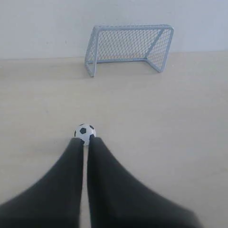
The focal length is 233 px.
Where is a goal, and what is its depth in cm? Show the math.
Location: (130, 44)
Opposite edges: (86, 51), (169, 50)
Size in the image = √((169 - 86)² + (51 - 50)²) = 83 px
True size ≈ 21.5 cm
Depth = focal length × true size / size in the image = 233 × 21.5 / 83 = 60.4 cm
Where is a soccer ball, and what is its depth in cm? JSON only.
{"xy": [85, 133], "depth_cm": 36.6}
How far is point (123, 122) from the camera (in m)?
0.436
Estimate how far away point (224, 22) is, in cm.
71.2
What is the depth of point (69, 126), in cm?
42.0
